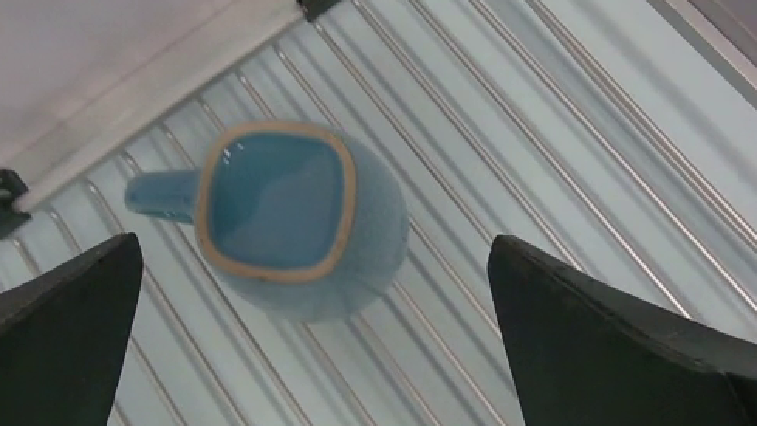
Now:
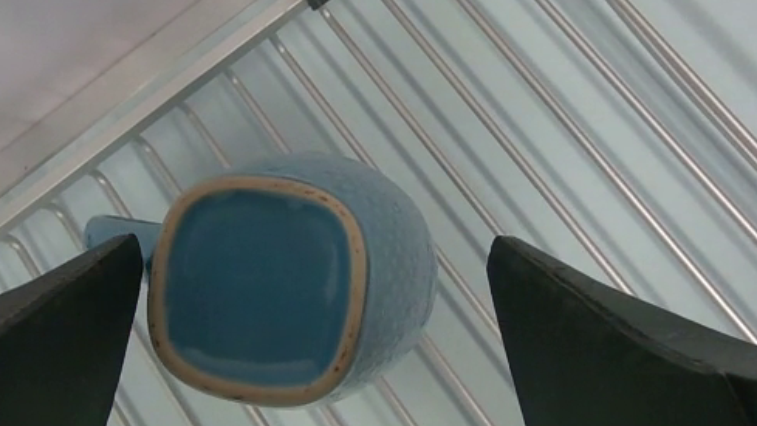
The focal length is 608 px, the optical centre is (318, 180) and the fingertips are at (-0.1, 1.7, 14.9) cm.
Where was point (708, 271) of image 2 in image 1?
[652, 265]
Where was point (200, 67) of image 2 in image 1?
[215, 66]
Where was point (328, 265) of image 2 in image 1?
[332, 183]
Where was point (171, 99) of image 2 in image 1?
[191, 92]
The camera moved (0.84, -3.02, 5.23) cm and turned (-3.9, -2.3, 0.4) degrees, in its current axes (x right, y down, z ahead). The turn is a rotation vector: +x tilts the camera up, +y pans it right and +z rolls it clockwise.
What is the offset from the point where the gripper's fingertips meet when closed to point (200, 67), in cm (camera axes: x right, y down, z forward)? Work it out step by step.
Same point in image 1: (215, 66)
Lens distortion: small
With the camera's turn undone = (215, 66) rotated by (3.9, 2.3, -0.4) degrees = (238, 24)
Disparity in y = 24 − 67 = -43 px
Pixels from centre = 24 − 180 = -156 px
Depth = (focal length × move down − pixels from centre × move ahead) / disparity = (608 × (-3.02) − (-156) × 5.23) / (-43) = (-1836.16 − (-815.88)) / (-43) = -1020.28 / (-43) = 23.7 cm
Right of the camera = (x − centre x) × depth / focal length = (200 − 318) × 23.7 / 608 = -4.6 cm
Down from the camera = (y − centre y) × depth / focal length = (67 − 180) × 23.7 / 608 = -4.4 cm
Offset = (right, down, depth) − fingertips = (-4.6, -4.4, 23.7) − (-0.1, 1.7, 14.9) = (-4.5, -6.1, 8.8) cm
Between the fingers? no
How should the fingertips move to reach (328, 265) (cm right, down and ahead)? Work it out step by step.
Same point in image 1: (332, 183)
Lens distortion: small
With the camera's turn undone = (332, 183) rotated by (3.9, 2.3, -0.4) degrees = (356, 141)
Disparity in y = 141 − 265 = -124 px
Pixels from centre = 141 − 180 = -39 px
Depth = (focal length × move down − pixels from centre × move ahead) / disparity = (608 × (-3.02) − (-39) × 5.23) / (-124) = (-1836.16 − (-203.97)) / (-124) = -1632.19 / (-124) = 13.2 cm
Right of the camera = (x − centre x) × depth / focal length = (328 − 318) × 13.2 / 608 = 0.2 cm
Down from the camera = (y − centre y) × depth / focal length = (265 − 180) × 13.2 / 608 = 1.8 cm
Offset = (right, down, depth) − fingertips = (0.2, 1.8, 13.2) − (-0.1, 1.7, 14.9) = (0.3, 0.1, -1.7) cm
Between the fingers? maybe
